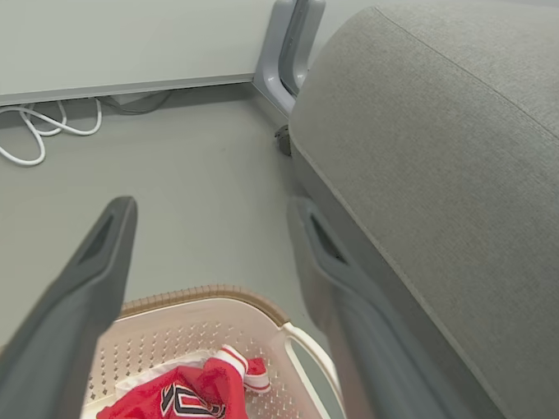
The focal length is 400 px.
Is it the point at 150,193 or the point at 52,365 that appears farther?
the point at 150,193

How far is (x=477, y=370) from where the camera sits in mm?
433

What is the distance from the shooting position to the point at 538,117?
37.6 cm

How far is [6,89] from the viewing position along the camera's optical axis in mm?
566

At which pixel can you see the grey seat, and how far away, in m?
(481,169), 0.395 m

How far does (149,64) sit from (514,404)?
26.80 inches

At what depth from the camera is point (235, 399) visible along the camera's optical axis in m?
0.330

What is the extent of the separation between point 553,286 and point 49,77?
2.277 feet

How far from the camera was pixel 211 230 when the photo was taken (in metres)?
0.615

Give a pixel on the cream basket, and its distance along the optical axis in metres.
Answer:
[177, 317], 0.369 metres

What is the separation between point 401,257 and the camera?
1.604 ft

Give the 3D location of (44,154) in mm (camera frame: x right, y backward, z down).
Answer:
(-388, -615, -89)

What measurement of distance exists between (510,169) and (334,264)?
360 mm

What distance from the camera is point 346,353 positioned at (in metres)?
0.070

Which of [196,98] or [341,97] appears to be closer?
[341,97]

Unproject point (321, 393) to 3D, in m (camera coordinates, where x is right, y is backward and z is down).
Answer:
(0.043, -0.436, 0.190)

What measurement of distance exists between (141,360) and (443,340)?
0.319m

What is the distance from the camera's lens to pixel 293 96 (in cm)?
85.7

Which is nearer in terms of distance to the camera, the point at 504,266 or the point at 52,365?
the point at 52,365
